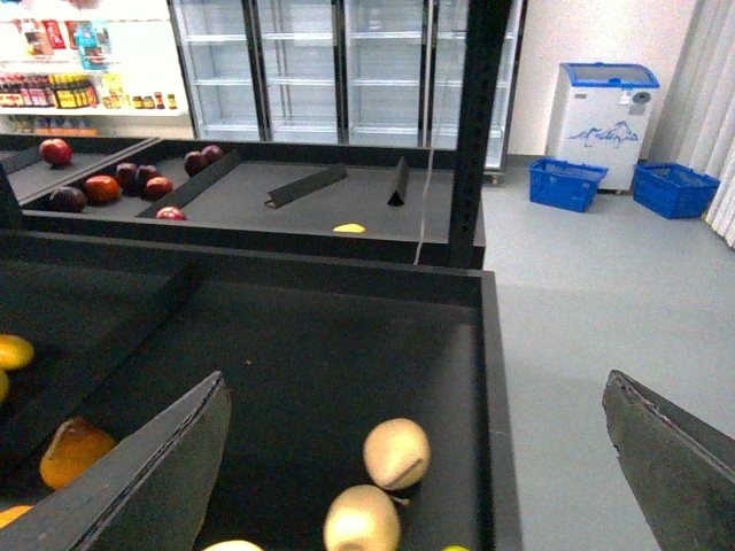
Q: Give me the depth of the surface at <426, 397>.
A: About 25.9 inches
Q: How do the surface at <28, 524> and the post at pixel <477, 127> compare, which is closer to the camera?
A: The surface at <28, 524>
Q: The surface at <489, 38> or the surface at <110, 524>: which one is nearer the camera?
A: The surface at <110, 524>
